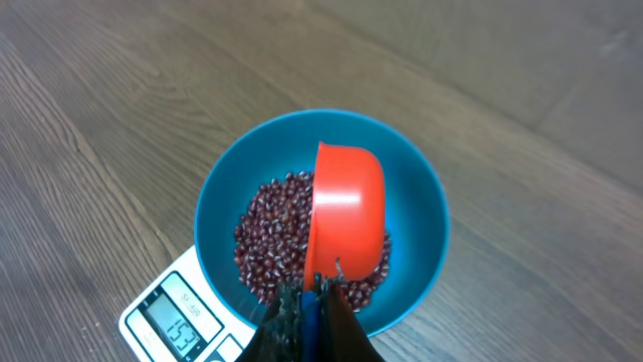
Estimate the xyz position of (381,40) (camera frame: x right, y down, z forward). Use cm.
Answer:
(8.8, -19.7, 46.1)

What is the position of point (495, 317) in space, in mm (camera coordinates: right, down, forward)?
(151, 117, 276)

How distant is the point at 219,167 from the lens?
0.775 ft

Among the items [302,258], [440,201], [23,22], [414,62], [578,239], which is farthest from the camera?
[23,22]

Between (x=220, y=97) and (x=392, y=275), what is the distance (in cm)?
30.0

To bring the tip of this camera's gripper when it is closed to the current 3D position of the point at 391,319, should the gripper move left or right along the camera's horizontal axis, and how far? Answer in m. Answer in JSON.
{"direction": "right", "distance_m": 0.041}

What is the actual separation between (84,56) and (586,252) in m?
0.647

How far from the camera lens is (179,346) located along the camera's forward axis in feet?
0.827

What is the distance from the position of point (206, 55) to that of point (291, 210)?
303 mm

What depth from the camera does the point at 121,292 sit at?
290mm

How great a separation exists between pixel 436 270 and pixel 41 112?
0.486m

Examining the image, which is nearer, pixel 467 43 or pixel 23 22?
pixel 467 43

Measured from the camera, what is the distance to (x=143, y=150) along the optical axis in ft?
1.216

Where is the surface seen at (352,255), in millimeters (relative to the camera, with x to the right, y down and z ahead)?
(13, 30, 130)

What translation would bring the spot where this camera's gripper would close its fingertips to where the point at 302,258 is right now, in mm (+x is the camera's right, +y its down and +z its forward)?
(-12, 24, 146)

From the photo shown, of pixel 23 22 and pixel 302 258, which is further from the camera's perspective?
pixel 23 22

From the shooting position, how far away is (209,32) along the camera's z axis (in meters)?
0.479

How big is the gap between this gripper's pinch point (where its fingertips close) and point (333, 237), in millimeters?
34

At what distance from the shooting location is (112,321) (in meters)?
0.278

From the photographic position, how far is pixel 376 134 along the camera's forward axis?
0.839ft

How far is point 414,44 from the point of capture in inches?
16.83

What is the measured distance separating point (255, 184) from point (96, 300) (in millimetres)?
177

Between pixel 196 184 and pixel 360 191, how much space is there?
263 mm

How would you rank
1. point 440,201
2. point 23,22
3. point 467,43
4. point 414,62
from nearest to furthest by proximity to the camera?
point 440,201, point 467,43, point 414,62, point 23,22

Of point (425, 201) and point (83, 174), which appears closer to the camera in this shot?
point (425, 201)

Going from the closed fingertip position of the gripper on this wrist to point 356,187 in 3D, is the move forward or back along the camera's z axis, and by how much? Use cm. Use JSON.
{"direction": "forward", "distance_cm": 3.4}

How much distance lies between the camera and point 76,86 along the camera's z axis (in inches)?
16.74
